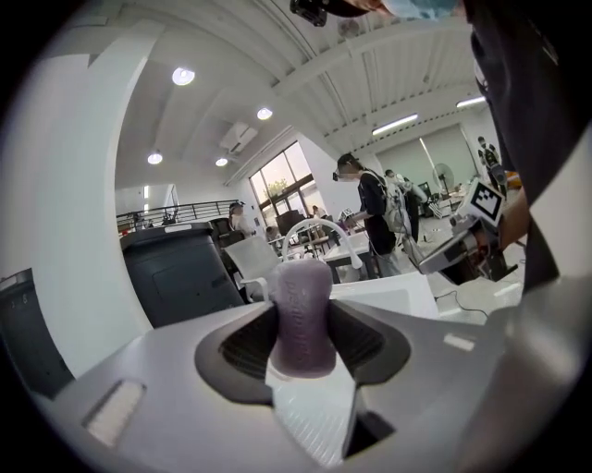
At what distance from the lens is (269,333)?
0.279ft

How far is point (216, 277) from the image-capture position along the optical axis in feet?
2.12

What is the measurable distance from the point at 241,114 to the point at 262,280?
5.29m

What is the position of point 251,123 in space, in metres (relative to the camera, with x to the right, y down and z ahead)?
(-1.693, -4.081, 4.113)

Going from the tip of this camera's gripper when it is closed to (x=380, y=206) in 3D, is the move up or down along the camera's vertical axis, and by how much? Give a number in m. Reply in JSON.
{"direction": "up", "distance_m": 0.256}

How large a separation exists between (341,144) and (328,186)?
1.49 metres

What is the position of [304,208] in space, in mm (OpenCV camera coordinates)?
(272, -1043, 5303)

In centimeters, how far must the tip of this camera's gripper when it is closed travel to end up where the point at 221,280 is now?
71.9

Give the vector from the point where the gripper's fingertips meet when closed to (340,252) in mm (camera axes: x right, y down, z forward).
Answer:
(368, 100, 1068)

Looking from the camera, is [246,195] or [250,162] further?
[246,195]

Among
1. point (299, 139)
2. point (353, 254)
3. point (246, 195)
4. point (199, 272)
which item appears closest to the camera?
point (353, 254)

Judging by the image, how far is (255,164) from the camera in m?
5.62

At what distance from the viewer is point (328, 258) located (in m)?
1.17

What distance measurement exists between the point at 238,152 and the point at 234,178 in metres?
1.20

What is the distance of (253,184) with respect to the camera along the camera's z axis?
6255 mm

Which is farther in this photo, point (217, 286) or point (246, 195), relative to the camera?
point (246, 195)

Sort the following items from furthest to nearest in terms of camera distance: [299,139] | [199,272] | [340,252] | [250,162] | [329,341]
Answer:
1. [250,162]
2. [299,139]
3. [340,252]
4. [199,272]
5. [329,341]

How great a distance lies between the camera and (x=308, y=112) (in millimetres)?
1830

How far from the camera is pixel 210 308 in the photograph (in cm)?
54.6

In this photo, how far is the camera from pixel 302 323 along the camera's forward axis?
8.9 cm

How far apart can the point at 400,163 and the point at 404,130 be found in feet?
3.45

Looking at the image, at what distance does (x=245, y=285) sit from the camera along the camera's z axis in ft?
3.45

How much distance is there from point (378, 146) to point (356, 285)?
15.917 ft

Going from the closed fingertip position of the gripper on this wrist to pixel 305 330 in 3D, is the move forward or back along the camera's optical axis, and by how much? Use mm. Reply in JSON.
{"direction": "back", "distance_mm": 22}

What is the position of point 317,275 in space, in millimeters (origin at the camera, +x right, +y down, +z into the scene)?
(15, 30, 99)

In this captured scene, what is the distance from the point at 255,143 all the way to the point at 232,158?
1.21 metres

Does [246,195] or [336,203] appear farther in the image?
[246,195]
